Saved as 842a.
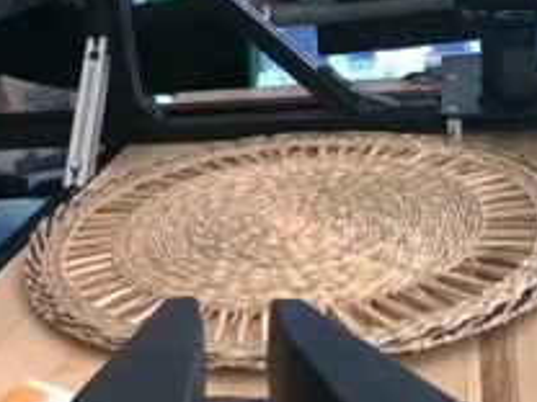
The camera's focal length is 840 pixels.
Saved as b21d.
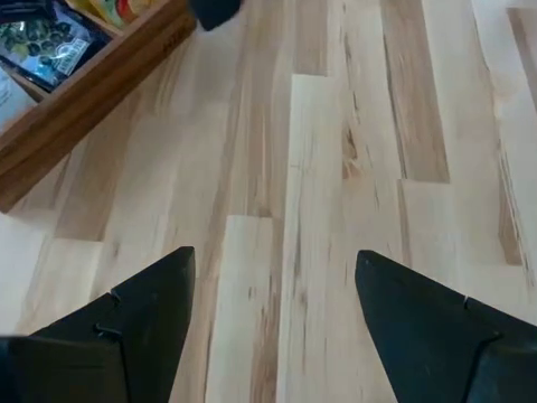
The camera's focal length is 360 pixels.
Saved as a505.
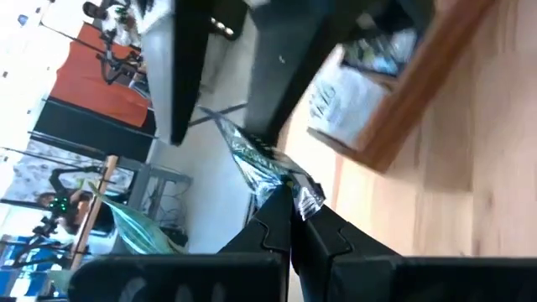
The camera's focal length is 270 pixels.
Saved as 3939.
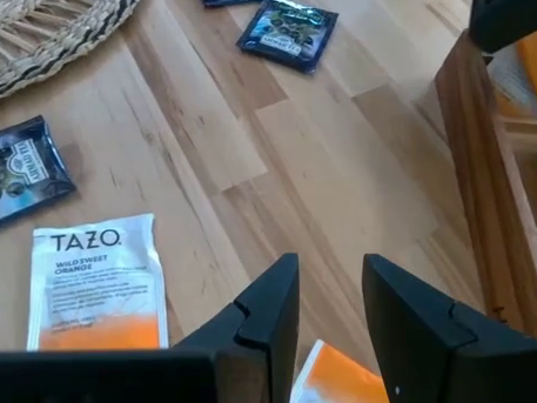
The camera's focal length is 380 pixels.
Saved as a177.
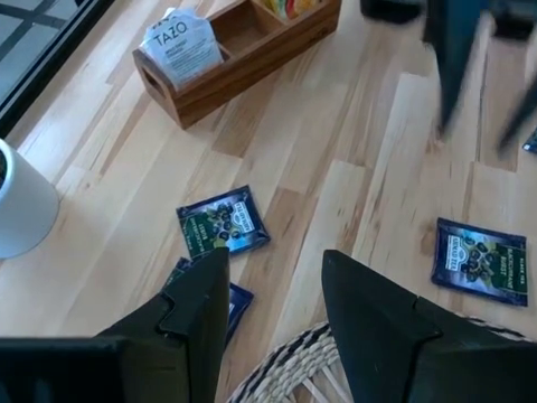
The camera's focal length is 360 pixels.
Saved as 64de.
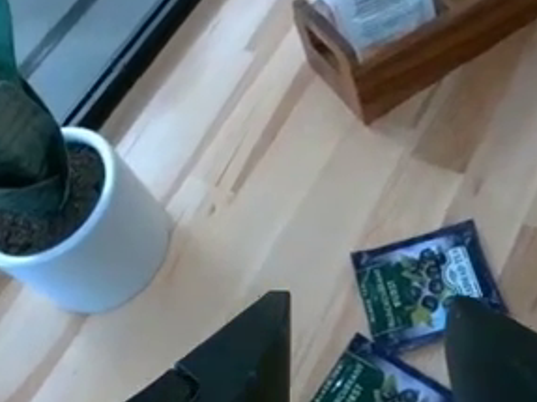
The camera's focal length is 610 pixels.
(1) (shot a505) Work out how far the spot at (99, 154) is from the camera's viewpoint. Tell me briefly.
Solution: It's 351.7 cm away.
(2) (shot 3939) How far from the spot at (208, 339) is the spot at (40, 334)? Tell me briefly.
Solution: The distance is about 18.1 cm.
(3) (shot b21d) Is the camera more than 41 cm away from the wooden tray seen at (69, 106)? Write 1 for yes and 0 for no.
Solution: 0
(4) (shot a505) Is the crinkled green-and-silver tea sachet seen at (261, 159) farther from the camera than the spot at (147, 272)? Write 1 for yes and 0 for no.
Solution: 1
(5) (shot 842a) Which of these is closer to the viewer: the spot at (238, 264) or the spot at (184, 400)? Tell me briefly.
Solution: Pretty sure it's the spot at (184, 400).
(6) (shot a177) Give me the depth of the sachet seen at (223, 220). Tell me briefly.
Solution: Roughly 35.0 cm.
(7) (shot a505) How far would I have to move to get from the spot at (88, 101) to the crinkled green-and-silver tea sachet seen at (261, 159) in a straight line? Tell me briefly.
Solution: Straight line: 410.3 cm.
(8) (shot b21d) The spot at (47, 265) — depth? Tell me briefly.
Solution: Maybe 25.0 cm.
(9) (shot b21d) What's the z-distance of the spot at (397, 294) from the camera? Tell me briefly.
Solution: I'd estimate 8.5 cm.
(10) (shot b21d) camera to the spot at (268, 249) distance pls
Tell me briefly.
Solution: It's about 26.6 cm away.
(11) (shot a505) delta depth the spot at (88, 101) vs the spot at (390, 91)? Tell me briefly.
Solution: 317.0 cm, approximately.
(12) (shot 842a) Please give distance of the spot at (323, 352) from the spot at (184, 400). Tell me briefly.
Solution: About 1.9 cm.
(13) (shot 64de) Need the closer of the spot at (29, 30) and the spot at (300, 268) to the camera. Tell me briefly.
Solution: Pretty sure it's the spot at (300, 268).
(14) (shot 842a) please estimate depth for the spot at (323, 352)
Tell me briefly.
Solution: Maybe 8.9 cm.
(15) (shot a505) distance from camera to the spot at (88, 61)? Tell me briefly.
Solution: Roughly 334.0 cm from the viewpoint.
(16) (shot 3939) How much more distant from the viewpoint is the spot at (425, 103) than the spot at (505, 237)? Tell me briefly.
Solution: by 8.4 cm
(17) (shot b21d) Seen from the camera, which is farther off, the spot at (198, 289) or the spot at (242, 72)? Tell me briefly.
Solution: The spot at (242, 72).
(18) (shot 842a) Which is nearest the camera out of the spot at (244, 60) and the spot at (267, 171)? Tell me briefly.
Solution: That would be the spot at (267, 171).
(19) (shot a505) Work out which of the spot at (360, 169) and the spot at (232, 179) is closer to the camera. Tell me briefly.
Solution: The spot at (360, 169) is the nearer one.
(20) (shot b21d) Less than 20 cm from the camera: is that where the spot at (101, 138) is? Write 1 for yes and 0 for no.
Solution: 0
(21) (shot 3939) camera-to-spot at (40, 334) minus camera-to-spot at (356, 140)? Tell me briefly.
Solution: Close to -7.4 cm.
